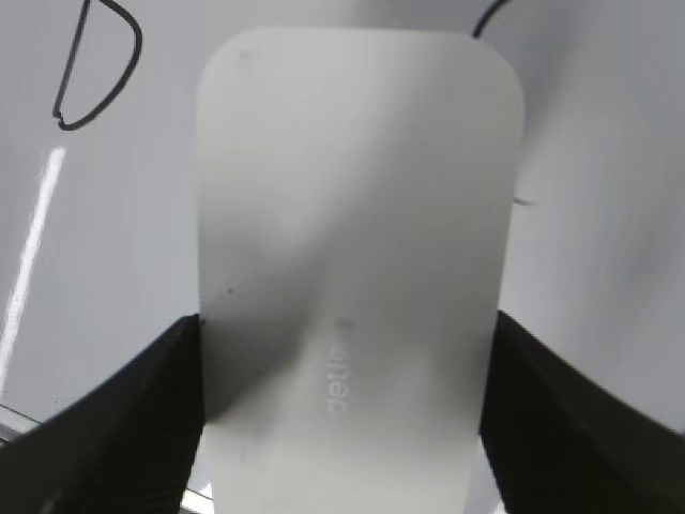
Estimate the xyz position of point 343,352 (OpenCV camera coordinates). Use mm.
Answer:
(0, 25, 112)

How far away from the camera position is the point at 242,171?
104 mm

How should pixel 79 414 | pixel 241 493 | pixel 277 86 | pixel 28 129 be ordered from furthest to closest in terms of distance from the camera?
pixel 28 129
pixel 241 493
pixel 277 86
pixel 79 414

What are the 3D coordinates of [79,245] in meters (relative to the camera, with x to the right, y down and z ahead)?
(-0.132, 0.004, 0.263)

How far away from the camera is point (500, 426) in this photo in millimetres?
101

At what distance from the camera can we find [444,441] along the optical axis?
0.117 m

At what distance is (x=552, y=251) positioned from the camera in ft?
0.769

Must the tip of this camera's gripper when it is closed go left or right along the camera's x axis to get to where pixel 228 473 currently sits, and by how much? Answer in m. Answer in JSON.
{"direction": "left", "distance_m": 0.025}

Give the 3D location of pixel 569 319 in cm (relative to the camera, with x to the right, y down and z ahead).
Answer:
(10.2, 3.7, 23.9)

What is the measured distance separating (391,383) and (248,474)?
39mm

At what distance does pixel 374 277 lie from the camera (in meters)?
0.108

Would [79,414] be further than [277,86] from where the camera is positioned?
No

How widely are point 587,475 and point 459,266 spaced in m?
0.047

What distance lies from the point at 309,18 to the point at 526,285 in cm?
15.2

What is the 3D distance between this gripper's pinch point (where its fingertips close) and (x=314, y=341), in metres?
0.011

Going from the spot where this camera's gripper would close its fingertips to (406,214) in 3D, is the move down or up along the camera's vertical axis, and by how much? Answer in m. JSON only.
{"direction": "up", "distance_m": 0.030}

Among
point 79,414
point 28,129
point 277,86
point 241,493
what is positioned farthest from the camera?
point 28,129

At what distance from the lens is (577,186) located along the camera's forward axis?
22.8 centimetres

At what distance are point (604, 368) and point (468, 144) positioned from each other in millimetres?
186

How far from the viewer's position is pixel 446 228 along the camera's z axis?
0.106 meters

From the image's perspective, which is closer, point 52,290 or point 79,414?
point 79,414

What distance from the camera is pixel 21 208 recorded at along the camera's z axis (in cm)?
26.4

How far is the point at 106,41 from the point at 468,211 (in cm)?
20.8

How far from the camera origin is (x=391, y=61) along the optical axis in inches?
3.91

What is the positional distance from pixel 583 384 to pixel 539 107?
0.539 ft

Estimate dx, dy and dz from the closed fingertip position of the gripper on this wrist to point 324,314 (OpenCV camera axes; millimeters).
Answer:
(-3, -9, -11)

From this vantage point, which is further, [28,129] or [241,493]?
[28,129]
